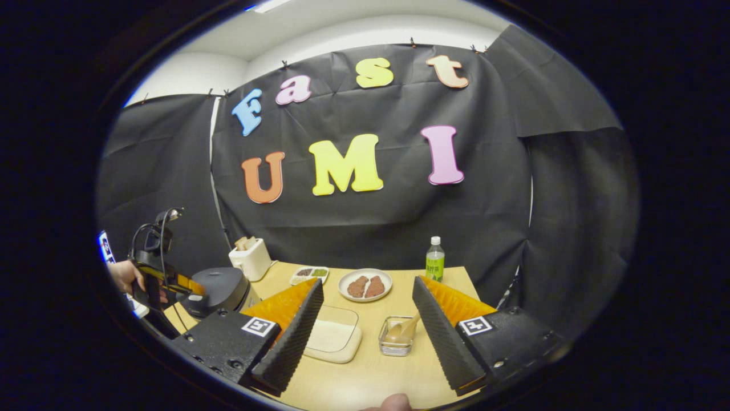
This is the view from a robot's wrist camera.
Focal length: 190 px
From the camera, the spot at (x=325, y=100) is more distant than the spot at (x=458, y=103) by 0.123 m.
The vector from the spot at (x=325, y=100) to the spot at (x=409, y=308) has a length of 1.122 m.
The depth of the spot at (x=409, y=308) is 0.490 m.
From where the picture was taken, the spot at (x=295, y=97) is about 0.799 m away.
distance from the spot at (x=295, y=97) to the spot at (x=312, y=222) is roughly 0.830 m
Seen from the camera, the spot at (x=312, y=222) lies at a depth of 0.939 m.
